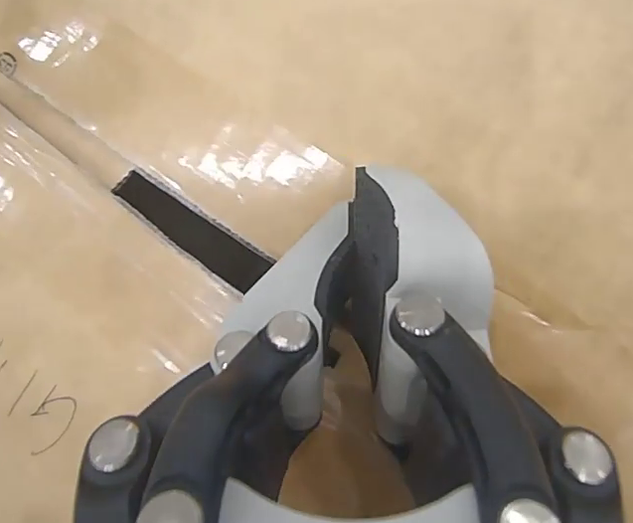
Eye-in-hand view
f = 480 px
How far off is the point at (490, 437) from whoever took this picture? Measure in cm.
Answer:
About 6.7 centimetres
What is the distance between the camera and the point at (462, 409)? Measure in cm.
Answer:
About 7.1 centimetres
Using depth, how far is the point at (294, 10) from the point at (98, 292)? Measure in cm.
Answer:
About 9.5 centimetres
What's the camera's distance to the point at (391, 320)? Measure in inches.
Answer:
About 3.3 inches
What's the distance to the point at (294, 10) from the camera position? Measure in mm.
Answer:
About 131 millimetres
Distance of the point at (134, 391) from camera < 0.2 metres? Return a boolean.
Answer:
True
